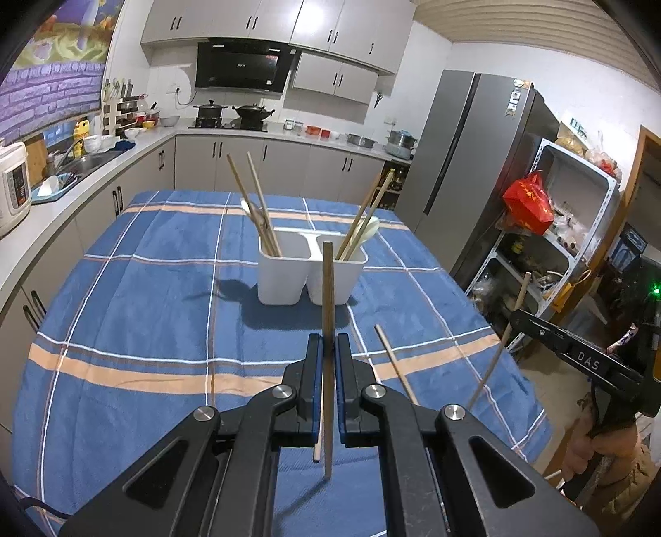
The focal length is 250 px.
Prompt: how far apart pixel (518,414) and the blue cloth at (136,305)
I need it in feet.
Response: Somewhere around 2.0 ft.

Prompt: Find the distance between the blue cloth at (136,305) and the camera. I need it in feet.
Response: Maybe 1.0 ft.

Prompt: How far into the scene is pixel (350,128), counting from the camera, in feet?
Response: Roughly 8.1 ft.

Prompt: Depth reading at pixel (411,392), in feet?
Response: About 1.0 ft from the camera.

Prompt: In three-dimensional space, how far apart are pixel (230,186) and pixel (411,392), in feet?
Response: 7.3 ft or so.

